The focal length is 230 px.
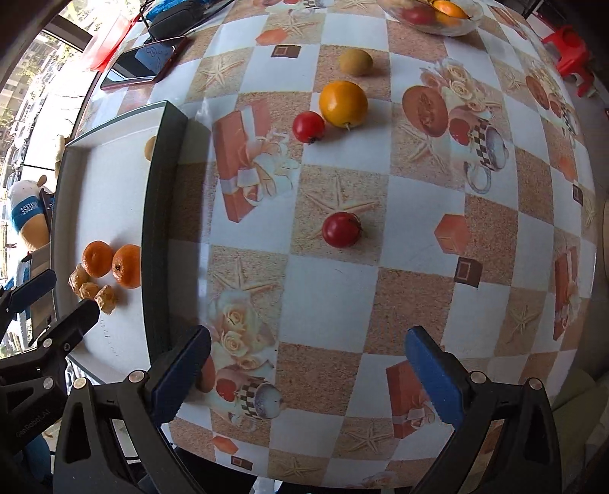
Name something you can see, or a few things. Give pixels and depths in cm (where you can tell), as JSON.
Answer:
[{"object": "tray", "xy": [160, 213], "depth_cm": 15.2}, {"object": "red stool", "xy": [571, 57]}, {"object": "red tomato", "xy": [341, 229], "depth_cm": 13.4}, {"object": "tan fruit", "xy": [356, 63], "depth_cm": 12.4}, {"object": "yellow-orange fruit", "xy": [343, 103], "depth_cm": 12.1}]

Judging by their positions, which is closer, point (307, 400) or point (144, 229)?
point (144, 229)

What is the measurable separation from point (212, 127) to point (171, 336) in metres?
0.182

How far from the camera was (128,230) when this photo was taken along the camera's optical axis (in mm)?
169

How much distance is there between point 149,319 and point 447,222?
0.760 feet

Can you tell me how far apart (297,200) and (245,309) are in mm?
85

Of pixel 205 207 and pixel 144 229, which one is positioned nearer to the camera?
pixel 144 229

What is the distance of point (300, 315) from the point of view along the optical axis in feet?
0.523

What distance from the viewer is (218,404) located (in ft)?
0.570

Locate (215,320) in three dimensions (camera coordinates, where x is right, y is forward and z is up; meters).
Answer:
(-0.071, 0.167, -0.047)

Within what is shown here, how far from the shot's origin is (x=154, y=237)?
148mm

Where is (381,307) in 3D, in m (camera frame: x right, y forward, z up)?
(0.051, 0.153, -0.033)

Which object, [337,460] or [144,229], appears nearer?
[144,229]

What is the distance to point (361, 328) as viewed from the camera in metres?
0.156

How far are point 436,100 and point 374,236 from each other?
128 mm

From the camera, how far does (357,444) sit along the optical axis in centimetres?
16.3

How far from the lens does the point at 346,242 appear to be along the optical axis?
137 mm

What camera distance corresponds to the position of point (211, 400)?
0.175 meters
